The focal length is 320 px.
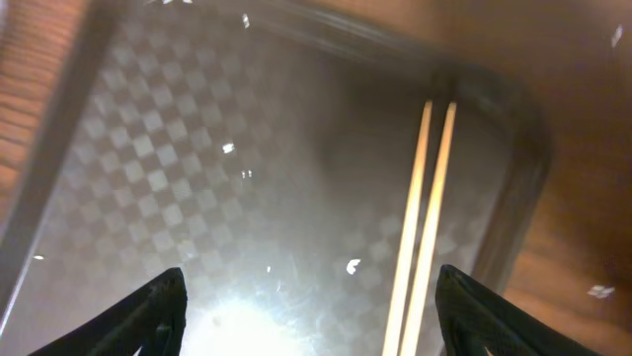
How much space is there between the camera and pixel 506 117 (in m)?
0.201

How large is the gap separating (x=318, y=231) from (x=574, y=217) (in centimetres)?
16.1

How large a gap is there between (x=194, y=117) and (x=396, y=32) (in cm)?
14.4

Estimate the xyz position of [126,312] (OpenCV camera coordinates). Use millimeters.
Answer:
(-39, 29, 67)

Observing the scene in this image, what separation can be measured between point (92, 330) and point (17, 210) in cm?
22.4

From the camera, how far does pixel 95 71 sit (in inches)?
8.47

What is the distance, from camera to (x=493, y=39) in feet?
0.672

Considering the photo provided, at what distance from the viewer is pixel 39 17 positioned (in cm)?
22.0

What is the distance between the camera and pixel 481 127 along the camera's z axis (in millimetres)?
201

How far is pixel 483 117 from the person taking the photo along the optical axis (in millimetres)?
201

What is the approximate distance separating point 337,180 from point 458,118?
0.284 ft

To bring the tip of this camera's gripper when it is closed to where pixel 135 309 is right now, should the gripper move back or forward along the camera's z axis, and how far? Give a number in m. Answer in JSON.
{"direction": "back", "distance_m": 0.026}

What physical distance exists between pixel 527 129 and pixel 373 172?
0.102 metres

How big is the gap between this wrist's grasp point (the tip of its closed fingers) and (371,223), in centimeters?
11.5

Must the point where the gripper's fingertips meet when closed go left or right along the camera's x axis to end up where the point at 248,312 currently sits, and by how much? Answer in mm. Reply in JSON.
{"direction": "left", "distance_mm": 42}

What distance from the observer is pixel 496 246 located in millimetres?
202

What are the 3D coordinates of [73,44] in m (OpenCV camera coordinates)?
(-0.164, -0.090, 0.217)

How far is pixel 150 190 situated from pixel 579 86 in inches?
11.22

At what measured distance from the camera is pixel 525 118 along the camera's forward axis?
202 millimetres

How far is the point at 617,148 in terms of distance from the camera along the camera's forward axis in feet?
0.655

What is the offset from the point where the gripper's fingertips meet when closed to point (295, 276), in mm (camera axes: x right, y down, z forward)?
(-11, 29, 110)

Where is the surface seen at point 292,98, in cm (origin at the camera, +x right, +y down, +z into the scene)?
(-1.3, -5.1, 20.8)
